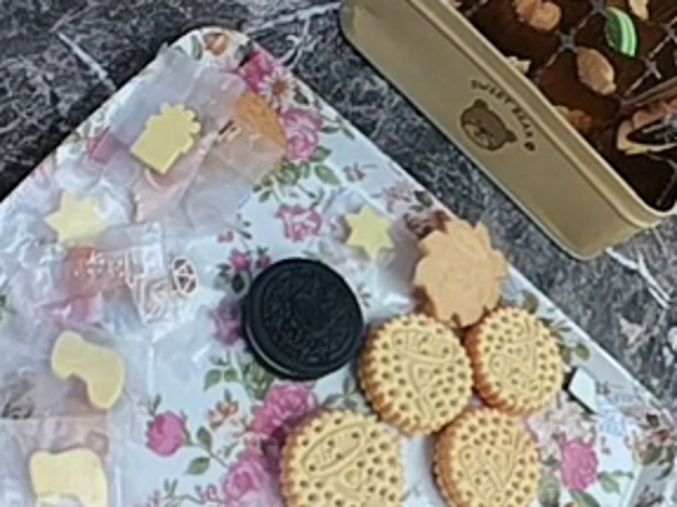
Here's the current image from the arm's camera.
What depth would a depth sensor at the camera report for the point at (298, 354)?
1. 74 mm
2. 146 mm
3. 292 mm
3.
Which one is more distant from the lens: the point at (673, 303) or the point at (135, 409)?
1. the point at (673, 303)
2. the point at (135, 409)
1.
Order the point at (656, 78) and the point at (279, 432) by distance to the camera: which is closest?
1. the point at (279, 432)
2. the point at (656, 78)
1.
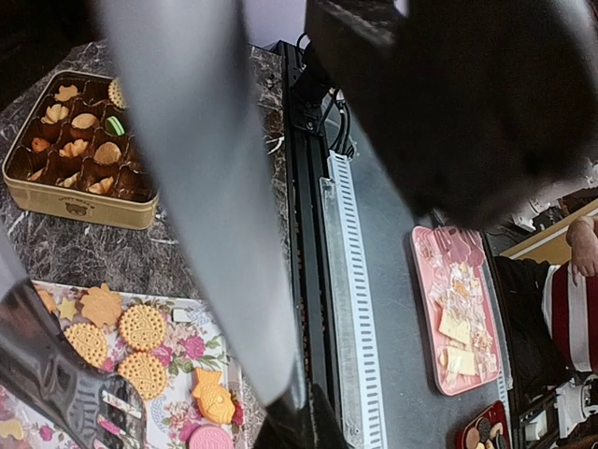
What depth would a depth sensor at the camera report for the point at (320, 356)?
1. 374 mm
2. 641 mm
1.
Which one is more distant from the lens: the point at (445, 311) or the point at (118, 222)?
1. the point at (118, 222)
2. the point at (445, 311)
2.
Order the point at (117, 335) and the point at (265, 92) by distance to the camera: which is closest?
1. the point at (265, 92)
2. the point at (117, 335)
2.
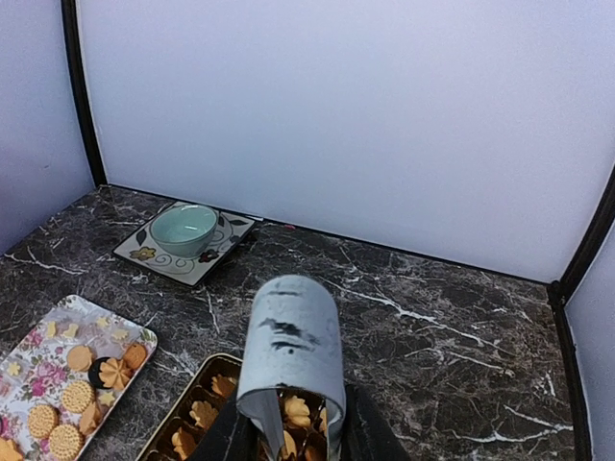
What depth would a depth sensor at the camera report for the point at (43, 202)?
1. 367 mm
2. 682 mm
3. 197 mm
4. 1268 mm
2.
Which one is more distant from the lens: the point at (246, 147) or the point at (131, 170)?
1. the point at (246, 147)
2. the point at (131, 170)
2.
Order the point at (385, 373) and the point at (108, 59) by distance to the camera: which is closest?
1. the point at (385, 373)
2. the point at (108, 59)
1.
